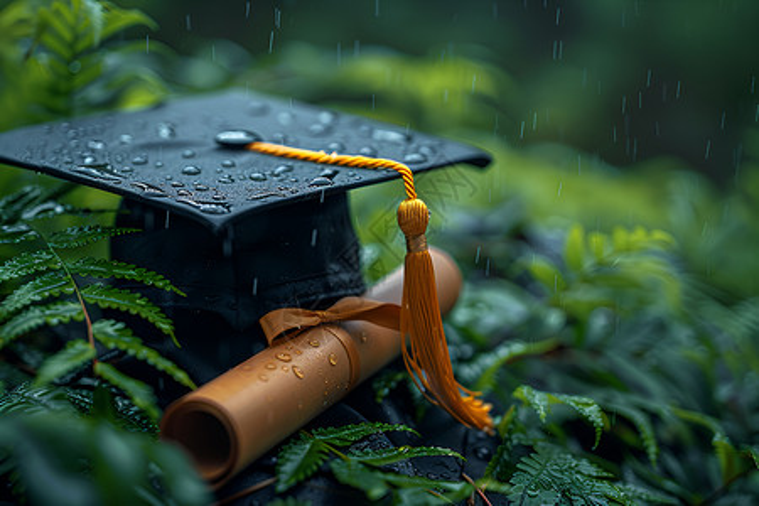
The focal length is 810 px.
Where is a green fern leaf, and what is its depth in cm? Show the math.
Pixel: (120, 272)
Endpoints: (69, 263), (183, 292)
Size in the image = √((183 - 69)² + (292 - 263)²) = 118 px
Real size ≈ 5.7 cm
Depth = focal length · real size / size in the image = 810 · 5.7 / 118 = 39.1 cm
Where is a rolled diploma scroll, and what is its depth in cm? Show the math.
Pixel: (289, 383)
Endpoints: (188, 451), (457, 272)
Size in the image = √((457 - 188)² + (451 - 272)²) = 323 px
Real size ≈ 15.3 cm
Depth = focal length · real size / size in the image = 810 · 15.3 / 323 = 38.4 cm
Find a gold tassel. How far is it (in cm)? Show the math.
Pixel: (415, 294)
Endpoints: (344, 156), (489, 432)
Size in the image = √((489 - 344)² + (432 - 156)²) = 312 px
Real size ≈ 16.9 cm
Depth = focal length · real size / size in the image = 810 · 16.9 / 312 = 43.9 cm
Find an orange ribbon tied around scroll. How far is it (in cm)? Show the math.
Pixel: (329, 316)
Endpoints: (262, 324), (398, 309)
Size in the image = √((398 - 262)² + (324 - 309)²) = 137 px
Real size ≈ 7.3 cm
Depth = focal length · real size / size in the image = 810 · 7.3 / 137 = 43.2 cm
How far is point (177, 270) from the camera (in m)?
0.427
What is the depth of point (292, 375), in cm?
39.1
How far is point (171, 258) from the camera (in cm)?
43.0
